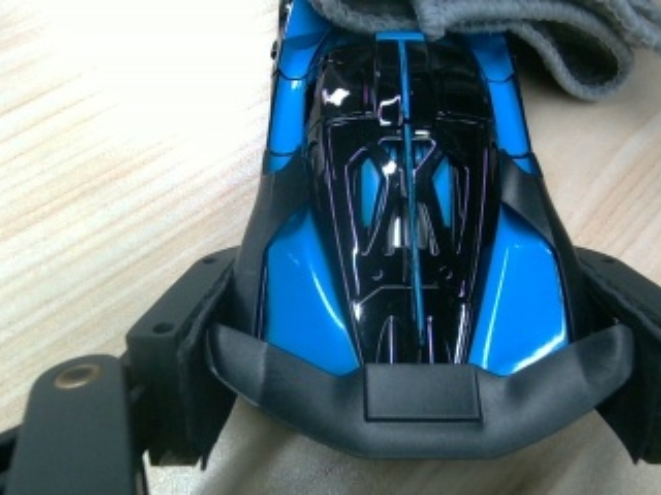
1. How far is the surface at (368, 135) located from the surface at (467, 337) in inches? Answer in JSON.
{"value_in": 1.6}
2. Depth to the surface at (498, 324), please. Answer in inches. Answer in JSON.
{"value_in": 2.7}
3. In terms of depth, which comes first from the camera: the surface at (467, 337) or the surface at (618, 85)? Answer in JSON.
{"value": "surface at (467, 337)"}
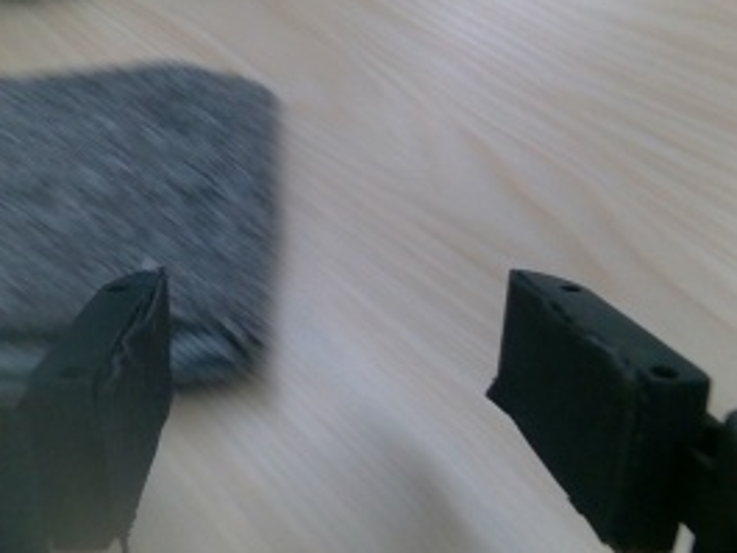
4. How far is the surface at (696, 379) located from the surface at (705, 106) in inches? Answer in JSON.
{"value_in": 6.8}
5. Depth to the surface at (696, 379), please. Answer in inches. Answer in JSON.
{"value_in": 2.9}
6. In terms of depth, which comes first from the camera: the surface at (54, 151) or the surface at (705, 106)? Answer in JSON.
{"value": "surface at (54, 151)"}
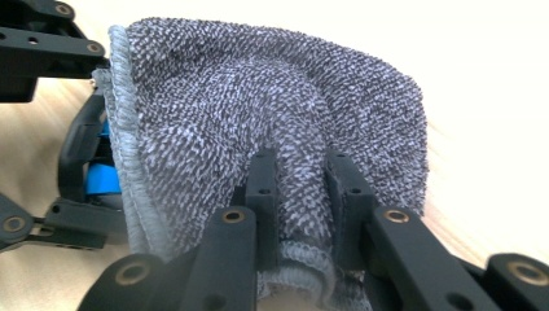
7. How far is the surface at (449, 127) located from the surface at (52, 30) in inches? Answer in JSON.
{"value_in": 8.6}
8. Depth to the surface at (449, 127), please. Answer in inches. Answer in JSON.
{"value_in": 6.6}
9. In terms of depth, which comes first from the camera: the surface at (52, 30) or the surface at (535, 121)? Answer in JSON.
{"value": "surface at (52, 30)"}
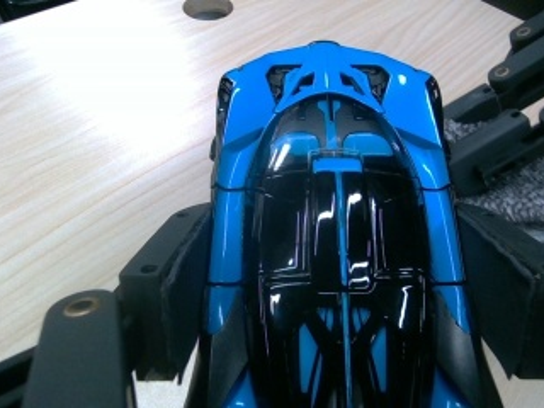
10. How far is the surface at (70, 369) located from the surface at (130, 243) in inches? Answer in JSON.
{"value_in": 7.1}
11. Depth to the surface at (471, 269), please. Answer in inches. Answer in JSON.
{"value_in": 3.1}
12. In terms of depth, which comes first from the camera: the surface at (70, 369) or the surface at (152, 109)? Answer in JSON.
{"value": "surface at (70, 369)"}
